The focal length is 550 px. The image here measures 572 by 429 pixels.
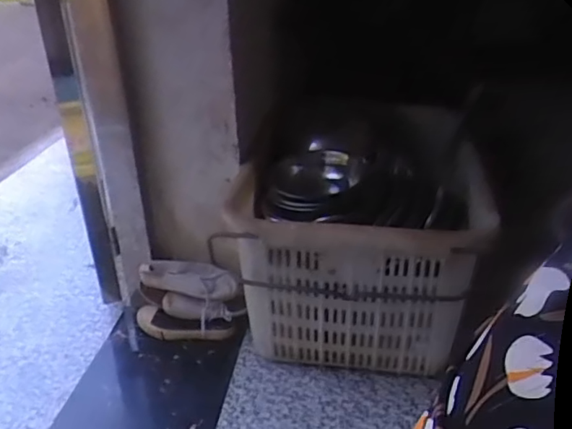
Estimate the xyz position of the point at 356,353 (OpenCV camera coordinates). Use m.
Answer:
(0.142, 0.279, 1.103)

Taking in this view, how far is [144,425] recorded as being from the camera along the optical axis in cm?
102.5

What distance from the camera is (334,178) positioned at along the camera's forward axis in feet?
3.882

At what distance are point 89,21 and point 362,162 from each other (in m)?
0.608

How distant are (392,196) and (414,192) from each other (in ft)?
0.256

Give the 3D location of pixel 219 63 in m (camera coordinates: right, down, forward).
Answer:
(-0.138, -0.315, 1.146)

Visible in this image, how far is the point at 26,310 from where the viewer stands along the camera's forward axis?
1.411 meters

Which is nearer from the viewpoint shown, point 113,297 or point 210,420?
point 210,420

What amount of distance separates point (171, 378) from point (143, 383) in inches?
2.27

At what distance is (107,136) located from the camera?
3.738 ft

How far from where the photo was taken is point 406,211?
1.161 m

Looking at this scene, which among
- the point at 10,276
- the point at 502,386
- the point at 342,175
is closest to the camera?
the point at 502,386

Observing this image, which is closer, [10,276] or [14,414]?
[14,414]

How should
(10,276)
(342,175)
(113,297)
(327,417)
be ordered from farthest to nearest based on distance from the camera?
(10,276) > (113,297) > (342,175) > (327,417)

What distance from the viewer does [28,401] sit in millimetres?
1134

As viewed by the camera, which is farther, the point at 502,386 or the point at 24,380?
the point at 24,380

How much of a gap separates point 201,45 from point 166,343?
651 mm

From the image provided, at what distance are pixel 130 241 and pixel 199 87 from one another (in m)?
0.381

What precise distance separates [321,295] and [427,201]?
0.352m

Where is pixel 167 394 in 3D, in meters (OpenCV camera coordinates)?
(-0.237, 0.360, 1.097)

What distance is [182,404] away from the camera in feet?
3.512

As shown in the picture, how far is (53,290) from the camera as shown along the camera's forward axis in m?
1.489

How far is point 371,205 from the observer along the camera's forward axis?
1123 millimetres
